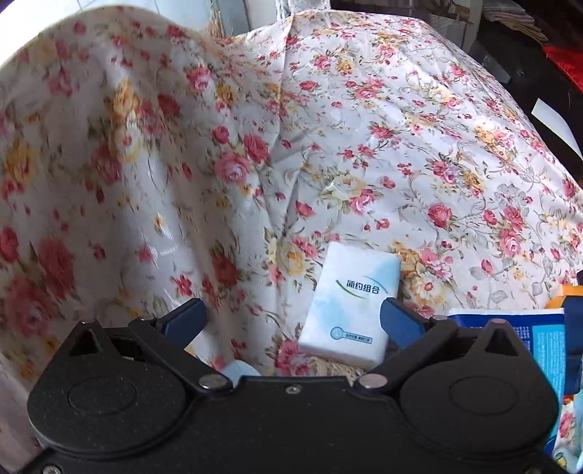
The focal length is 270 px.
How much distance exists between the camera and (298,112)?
259 millimetres

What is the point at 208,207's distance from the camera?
18.5cm

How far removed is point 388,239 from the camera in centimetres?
19.6

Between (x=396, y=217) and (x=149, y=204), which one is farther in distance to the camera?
(x=396, y=217)

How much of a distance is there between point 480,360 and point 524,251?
197 millimetres

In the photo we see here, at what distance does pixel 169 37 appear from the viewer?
0.190m

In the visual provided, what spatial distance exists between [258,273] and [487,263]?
0.582ft

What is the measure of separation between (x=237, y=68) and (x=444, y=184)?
0.242 meters

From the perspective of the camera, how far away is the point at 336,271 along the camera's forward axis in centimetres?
16.3

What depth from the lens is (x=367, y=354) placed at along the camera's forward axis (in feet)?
0.435

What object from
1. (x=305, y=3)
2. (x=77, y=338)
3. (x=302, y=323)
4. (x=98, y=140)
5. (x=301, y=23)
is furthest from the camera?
(x=305, y=3)

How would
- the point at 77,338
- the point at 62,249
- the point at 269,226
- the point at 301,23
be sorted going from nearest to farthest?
1. the point at 77,338
2. the point at 62,249
3. the point at 269,226
4. the point at 301,23

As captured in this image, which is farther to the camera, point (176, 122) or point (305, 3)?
point (305, 3)

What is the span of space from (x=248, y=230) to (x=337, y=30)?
341mm

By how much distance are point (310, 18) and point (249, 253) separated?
1.271 feet

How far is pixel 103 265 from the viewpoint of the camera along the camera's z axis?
12.4 centimetres

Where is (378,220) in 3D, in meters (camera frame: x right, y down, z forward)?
(0.065, -0.014, 0.203)

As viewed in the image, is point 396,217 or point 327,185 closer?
point 396,217

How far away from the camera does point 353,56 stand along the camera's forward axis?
12.14 inches

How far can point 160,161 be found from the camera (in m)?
0.143

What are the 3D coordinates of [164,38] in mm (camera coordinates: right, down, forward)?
(-124, -191, 186)

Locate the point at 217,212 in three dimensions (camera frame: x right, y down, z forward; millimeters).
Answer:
(-54, -19, 189)

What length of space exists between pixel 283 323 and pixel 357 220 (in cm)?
9.5
